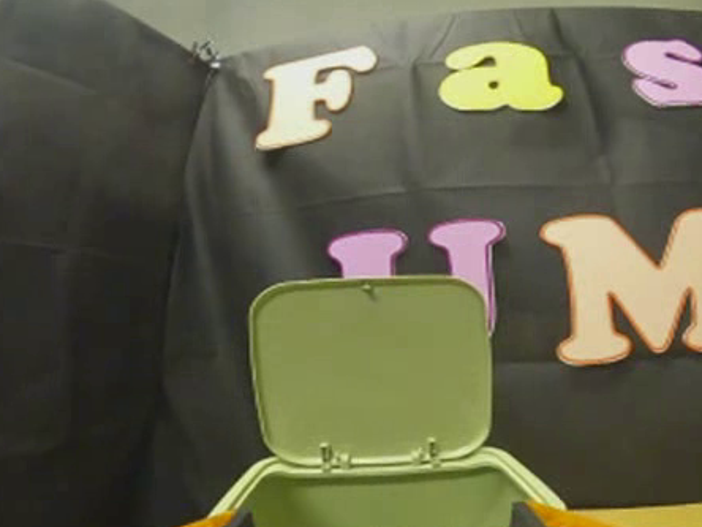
Operator: Planning a pinch grasp on the lid at pixel <372, 363>: how wide is it? (Unit: cm)
Robot: 19.6 cm
Operator: What distance separates the lid at pixel <372, 363> from the camera? (Unit: cm)
Robot: 40.2 cm
